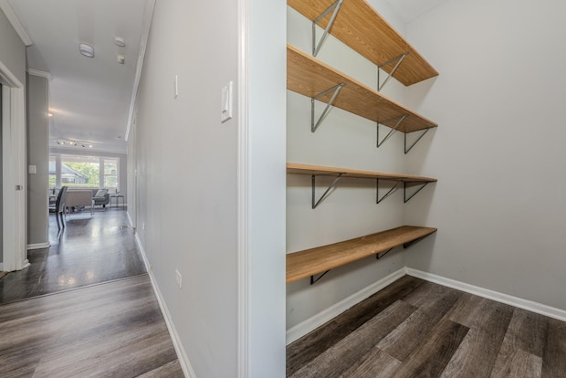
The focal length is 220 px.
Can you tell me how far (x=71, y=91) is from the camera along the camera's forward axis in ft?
13.0

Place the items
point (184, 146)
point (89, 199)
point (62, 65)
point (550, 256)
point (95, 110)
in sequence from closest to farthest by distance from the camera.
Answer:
1. point (184, 146)
2. point (550, 256)
3. point (62, 65)
4. point (95, 110)
5. point (89, 199)

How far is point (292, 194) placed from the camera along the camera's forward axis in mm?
1346

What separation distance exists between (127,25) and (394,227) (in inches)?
135

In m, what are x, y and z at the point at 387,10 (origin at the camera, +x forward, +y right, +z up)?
(2.06, 0.97, 1.65)

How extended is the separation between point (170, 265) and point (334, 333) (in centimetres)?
116

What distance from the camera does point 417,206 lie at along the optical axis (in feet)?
7.36

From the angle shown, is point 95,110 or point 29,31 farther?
point 95,110

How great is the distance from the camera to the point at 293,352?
124 centimetres

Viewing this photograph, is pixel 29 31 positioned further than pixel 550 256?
Yes

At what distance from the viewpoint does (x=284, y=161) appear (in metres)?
0.73

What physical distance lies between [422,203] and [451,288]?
0.79m

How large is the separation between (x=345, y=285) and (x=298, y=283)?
0.50 m

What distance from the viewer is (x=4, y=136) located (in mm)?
2420

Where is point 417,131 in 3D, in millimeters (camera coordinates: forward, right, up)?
(2231, 1351, 573)

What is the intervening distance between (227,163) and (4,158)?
3247mm

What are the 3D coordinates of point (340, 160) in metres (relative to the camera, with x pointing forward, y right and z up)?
(1.63, 0.42, 0.21)

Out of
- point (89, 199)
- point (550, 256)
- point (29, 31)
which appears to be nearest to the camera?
point (550, 256)

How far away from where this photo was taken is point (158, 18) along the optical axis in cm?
190

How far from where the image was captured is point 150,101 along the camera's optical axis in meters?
2.37

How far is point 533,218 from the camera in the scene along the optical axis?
1.64 metres

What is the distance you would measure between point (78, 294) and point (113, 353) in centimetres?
103

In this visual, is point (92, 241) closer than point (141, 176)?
No
